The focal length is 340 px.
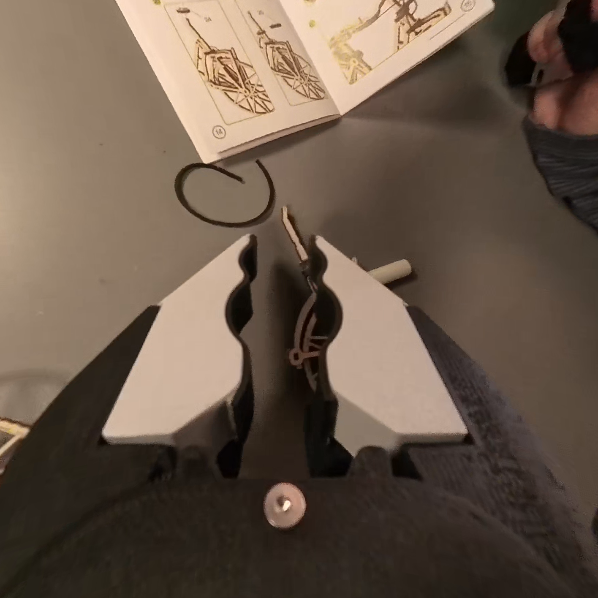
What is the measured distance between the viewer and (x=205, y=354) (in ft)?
0.26

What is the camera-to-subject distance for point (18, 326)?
0.428 feet

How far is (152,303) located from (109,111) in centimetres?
9.2

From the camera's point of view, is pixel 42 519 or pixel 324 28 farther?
pixel 324 28

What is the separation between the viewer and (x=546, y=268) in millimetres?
244

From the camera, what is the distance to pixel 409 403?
0.07 m

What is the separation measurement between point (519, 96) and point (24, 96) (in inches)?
12.50

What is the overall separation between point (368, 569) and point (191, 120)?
0.18 meters

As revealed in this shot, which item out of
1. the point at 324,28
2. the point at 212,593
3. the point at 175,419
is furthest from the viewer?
the point at 324,28

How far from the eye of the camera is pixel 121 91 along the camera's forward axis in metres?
0.15

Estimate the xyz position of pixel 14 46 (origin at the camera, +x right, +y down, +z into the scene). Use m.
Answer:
(-0.125, -0.112, 0.136)

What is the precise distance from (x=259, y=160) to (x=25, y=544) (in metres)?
0.17

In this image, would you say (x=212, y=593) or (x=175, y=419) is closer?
(x=212, y=593)

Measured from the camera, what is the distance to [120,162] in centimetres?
14.9

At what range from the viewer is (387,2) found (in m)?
0.17

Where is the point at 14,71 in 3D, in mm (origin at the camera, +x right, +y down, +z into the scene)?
(-124, -100, 136)

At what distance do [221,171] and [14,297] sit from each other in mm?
103

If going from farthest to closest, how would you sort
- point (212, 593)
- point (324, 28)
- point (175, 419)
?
1. point (324, 28)
2. point (175, 419)
3. point (212, 593)

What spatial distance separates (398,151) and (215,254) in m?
0.13

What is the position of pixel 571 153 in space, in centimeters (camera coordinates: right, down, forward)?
(18.6, -10.2, 23.3)

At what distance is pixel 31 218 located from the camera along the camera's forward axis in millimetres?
135

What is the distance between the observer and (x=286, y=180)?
179 mm
